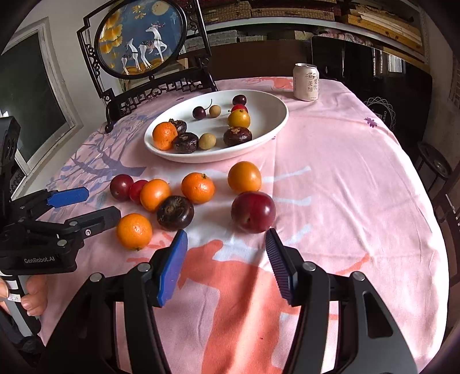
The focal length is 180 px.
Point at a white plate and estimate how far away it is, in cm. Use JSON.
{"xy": [269, 113], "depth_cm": 30.2}
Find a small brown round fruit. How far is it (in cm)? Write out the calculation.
Location: (206, 142)
Opposite edges: (198, 141), (216, 141)
Span in pixels = 216 - 198 = 18 px
Real span ≈ 2.6 cm
Distance from the camera = focal length · real span / span in pixels = 180 · 2.6 / 18 = 26.0 cm
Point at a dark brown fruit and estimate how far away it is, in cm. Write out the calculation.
Location: (235, 135)
Opposite edges: (223, 138), (250, 131)
Span in pixels = √((250 - 223)² + (138 - 131)²) = 28 px
Real span ≈ 4.0 cm
Distance from the camera = focal length · real span / span in pixels = 180 · 4.0 / 28 = 25.7 cm
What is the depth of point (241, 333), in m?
0.102
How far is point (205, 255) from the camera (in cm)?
15.9
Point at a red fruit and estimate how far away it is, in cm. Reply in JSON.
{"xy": [253, 209], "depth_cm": 14.7}
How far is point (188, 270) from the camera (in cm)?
15.0
